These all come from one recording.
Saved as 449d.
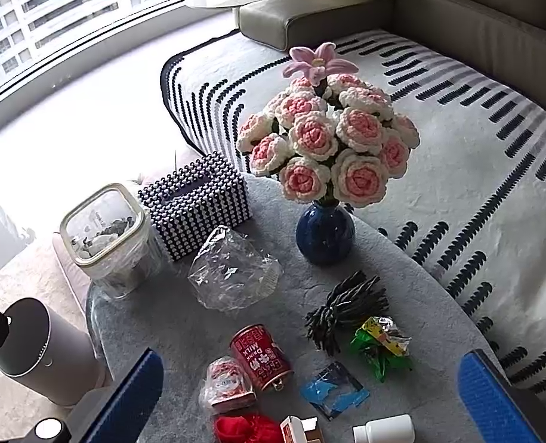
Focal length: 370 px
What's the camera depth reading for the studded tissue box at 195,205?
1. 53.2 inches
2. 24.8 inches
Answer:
2
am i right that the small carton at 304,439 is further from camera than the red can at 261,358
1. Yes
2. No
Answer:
2
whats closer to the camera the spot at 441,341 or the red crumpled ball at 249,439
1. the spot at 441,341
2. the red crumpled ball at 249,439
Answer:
2
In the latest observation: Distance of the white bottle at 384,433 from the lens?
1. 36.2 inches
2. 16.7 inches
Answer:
2
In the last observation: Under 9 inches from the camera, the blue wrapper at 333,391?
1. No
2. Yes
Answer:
1
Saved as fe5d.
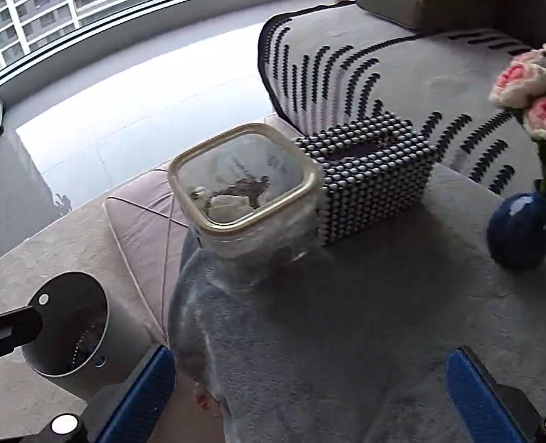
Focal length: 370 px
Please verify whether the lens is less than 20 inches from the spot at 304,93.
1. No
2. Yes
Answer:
1
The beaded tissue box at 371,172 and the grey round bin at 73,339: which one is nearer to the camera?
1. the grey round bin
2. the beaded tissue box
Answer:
2
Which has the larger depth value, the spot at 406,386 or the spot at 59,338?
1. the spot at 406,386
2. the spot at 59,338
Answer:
2
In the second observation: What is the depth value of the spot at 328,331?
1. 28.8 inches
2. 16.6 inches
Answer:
2
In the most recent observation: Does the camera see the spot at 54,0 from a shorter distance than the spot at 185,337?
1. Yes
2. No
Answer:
2
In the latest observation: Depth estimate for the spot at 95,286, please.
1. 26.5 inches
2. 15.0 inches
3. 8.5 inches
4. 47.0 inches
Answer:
1
